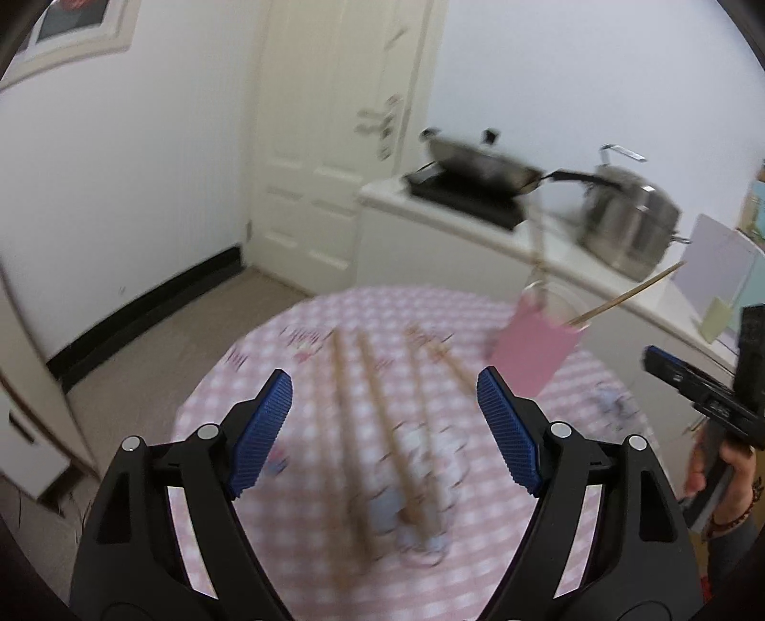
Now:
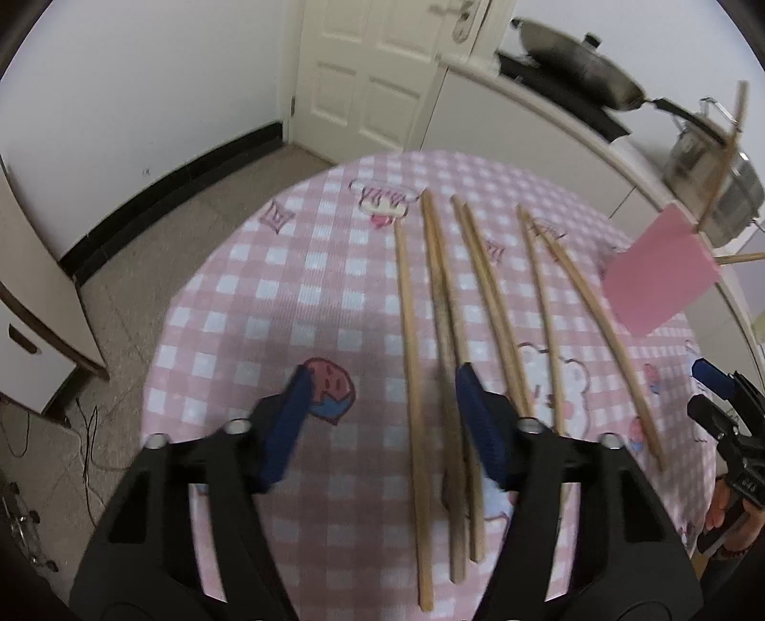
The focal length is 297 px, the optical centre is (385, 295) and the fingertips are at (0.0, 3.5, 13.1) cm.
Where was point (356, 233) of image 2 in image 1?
[286, 367]
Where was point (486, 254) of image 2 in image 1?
[374, 368]
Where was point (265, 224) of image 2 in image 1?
[229, 365]
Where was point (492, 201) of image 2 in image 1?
[386, 325]
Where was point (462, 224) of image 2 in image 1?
[358, 350]
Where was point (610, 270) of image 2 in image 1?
[497, 351]
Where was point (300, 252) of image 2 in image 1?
[250, 384]
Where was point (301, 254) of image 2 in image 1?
[250, 386]
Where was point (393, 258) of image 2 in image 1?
[310, 381]
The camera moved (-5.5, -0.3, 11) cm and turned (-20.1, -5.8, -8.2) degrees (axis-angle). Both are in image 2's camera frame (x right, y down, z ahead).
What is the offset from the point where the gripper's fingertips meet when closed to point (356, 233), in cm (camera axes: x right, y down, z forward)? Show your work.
Same point in image 1: (286, 367)
Lens distortion: too large to triangulate
Depth by eye ≈ 19.1 cm
Right of the camera = (x − centre x) × depth / focal length = (356 − 385) × 19.1 / 297 = -1.9 cm
Down from the camera = (y − centre y) × depth / focal length = (233 − 295) × 19.1 / 297 = -4.0 cm
From the fingertips = (right, down, depth) − fingertips = (-1.9, -4.0, 19.1) − (0.0, 3.5, 13.1) = (-1.9, -7.5, 6.0) cm
Would the fingertips close on that exact spot? no
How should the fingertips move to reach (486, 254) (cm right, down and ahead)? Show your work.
Same point in image 1: (374, 368)
Lens distortion: too large to triangulate
Depth by eye ≈ 20.2 cm
Right of the camera ≈ 7.2 cm
Down from the camera ≈ -2.9 cm
From the fingertips = (right, down, depth) − fingertips = (7.2, -2.9, 20.2) − (0.0, 3.5, 13.1) = (7.2, -6.4, 7.1) cm
Would the fingertips close on that exact spot? no
